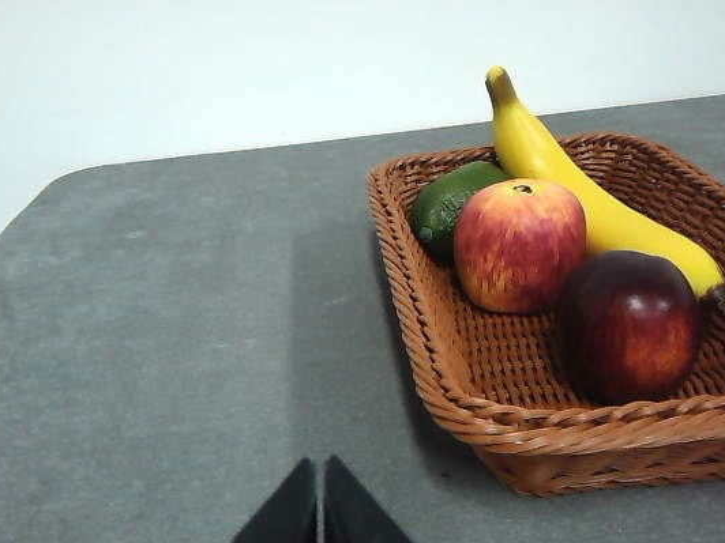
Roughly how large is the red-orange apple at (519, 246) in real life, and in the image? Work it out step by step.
Actual span ≈ 7.2 cm
Endpoints: (519, 178), (519, 312)
Span in pixels = 312 − 178 = 134 px
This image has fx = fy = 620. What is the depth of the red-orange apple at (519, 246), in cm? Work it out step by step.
Depth = focal length × actual span / span in pixels = 620 × 7.2 / 134 = 33.3 cm
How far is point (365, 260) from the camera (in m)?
0.45
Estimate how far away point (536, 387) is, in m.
0.30
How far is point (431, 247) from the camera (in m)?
0.39
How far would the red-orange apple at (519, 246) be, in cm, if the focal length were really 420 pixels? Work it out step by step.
Depth = focal length × actual span / span in pixels = 420 × 7.2 / 134 = 22.6 cm
